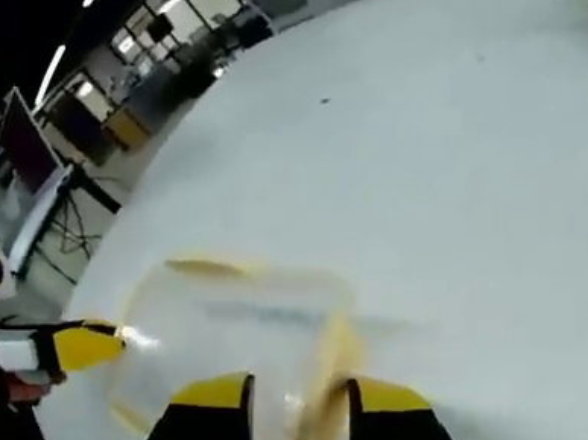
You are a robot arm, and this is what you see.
Work out which of the point at (442, 284) and the point at (70, 152) is closer to the camera.
Answer:
point at (442, 284)
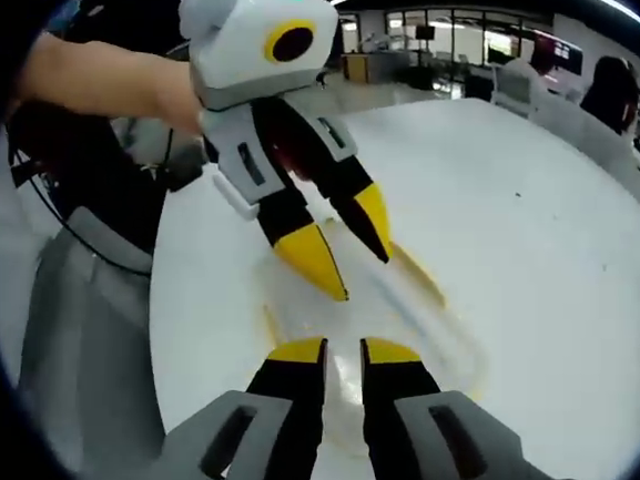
Work out which of the point at (368, 69) and the point at (358, 386) is closer to the camera.
Answer:
point at (358, 386)
